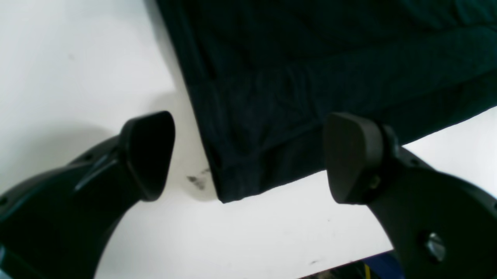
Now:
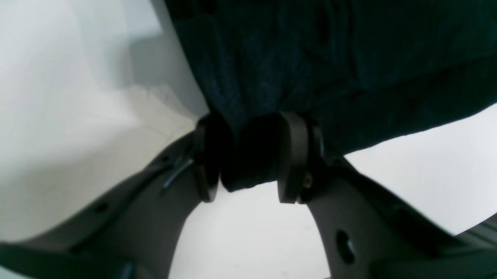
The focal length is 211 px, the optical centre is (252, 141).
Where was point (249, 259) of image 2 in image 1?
[242, 259]
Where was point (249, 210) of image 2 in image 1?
[240, 220]
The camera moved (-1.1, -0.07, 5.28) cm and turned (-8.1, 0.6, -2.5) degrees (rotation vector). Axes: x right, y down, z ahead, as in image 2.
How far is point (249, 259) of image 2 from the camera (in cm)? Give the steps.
In image 1: (242, 259)
Lens distortion: small
Without the rotation = (242, 259) rotated by (8.1, -0.6, 2.5) degrees = (236, 222)
Parallax in y = 222 - 259 = -37 px
Pixels from centre = 222 - 141 = 81 px
Depth = (focal length * move down - pixels from centre * move ahead) / parallax = (211 * (-0.07) - 81 * 5.28) / (-37) = (-14.77 - 427.68) / (-37) = -442.45 / (-37) = 12.0 cm
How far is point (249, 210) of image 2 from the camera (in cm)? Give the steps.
In image 1: (240, 220)
Lens distortion: small
Without the rotation = (240, 220) rotated by (8.1, -0.6, 2.5) degrees = (236, 187)
Parallax in y = 187 - 210 = -23 px
Pixels from centre = 187 - 141 = 46 px
Depth = (focal length * move down - pixels from centre * move ahead) / parallax = (211 * (-0.07) - 46 * 5.28) / (-23) = (-14.77 - 242.88) / (-23) = -257.65 / (-23) = 11.2 cm
